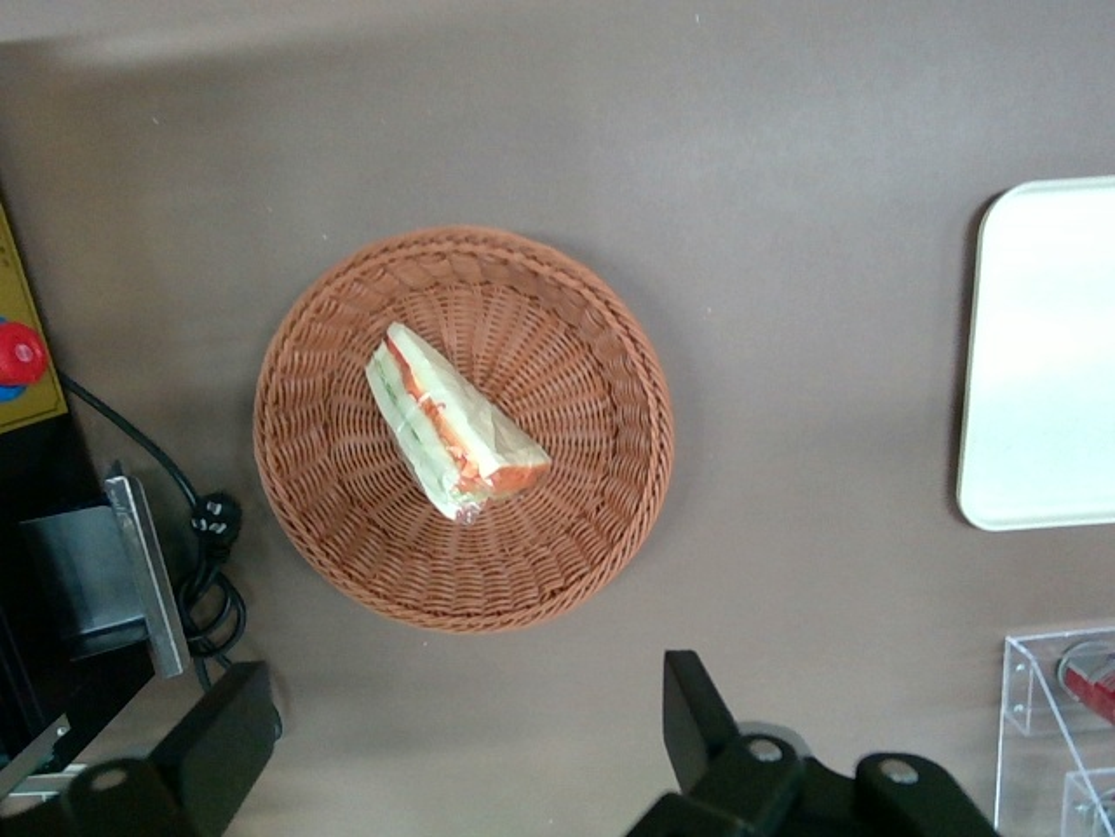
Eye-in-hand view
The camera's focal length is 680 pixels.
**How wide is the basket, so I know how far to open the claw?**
approximately 29.0 cm

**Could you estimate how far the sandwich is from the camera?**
approximately 41.9 cm

